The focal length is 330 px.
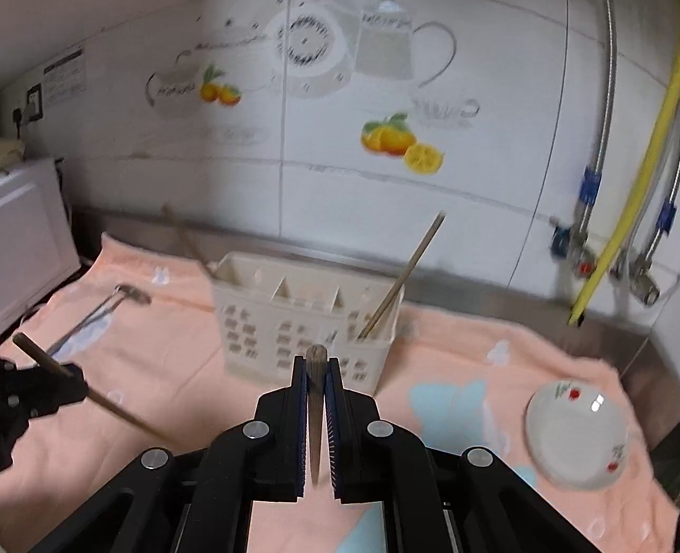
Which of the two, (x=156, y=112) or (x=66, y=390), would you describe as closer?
(x=66, y=390)

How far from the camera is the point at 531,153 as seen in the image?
0.316 metres

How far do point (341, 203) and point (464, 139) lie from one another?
0.576 feet

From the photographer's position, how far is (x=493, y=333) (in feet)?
1.353

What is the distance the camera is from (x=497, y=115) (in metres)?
0.306

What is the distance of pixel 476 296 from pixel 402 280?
5.69 inches

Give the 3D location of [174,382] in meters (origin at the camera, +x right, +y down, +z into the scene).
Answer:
(-0.205, 0.133, 0.354)

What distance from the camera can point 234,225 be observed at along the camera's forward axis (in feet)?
1.533

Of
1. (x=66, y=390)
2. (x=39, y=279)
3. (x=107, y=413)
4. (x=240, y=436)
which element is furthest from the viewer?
(x=39, y=279)

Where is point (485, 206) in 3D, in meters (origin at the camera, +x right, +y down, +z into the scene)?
(0.180, -0.085, 0.366)

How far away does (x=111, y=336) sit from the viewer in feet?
1.273

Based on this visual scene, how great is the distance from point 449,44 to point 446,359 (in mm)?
408

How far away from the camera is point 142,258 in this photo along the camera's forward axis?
0.500 metres

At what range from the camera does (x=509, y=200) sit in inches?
13.90

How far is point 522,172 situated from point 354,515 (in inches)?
16.32

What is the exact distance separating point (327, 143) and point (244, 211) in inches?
6.33

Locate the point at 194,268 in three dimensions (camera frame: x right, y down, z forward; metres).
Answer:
(-0.230, -0.014, 0.480)

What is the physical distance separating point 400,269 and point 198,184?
31.8 centimetres

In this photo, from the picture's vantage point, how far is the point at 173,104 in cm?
37.9

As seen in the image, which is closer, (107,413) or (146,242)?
(107,413)

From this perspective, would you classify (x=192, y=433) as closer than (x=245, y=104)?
Yes

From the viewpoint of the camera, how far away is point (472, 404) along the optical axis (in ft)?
1.251

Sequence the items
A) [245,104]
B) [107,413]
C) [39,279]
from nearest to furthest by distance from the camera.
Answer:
[107,413] → [245,104] → [39,279]
